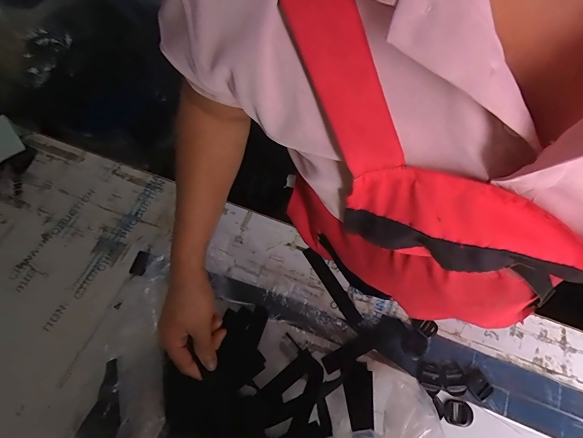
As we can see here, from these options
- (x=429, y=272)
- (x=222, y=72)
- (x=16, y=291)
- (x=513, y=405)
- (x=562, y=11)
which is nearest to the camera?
(x=562, y=11)

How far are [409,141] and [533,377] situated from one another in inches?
19.55

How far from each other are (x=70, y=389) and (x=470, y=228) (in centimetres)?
56.3

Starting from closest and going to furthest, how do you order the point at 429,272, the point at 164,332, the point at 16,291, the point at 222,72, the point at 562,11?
the point at 562,11 < the point at 222,72 < the point at 429,272 < the point at 164,332 < the point at 16,291

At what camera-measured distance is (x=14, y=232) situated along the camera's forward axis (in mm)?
601

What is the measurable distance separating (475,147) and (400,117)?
47 mm

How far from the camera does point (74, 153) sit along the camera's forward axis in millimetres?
664

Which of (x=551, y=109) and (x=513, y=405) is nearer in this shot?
(x=551, y=109)

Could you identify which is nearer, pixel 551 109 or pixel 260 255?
pixel 551 109

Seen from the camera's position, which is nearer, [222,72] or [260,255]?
[222,72]

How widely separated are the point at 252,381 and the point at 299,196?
0.27 m

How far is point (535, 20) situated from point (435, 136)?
6.8 cm

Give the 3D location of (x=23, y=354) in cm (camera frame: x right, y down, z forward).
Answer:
(-41.3, 21.0, 56.5)

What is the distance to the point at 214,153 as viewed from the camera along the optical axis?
43.1cm

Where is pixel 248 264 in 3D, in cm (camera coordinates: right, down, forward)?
(-6.8, 7.6, 57.1)

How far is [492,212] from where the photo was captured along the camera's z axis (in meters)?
0.20

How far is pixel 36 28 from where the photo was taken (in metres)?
0.69

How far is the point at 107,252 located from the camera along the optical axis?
1.920ft

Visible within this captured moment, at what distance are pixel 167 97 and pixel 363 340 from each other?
2.878 feet

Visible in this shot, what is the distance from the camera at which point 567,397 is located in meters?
0.46

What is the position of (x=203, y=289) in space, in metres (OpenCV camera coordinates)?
(-0.105, 0.085, 0.422)

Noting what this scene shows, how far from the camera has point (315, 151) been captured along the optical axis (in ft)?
0.75

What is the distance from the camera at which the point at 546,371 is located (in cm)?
48.1
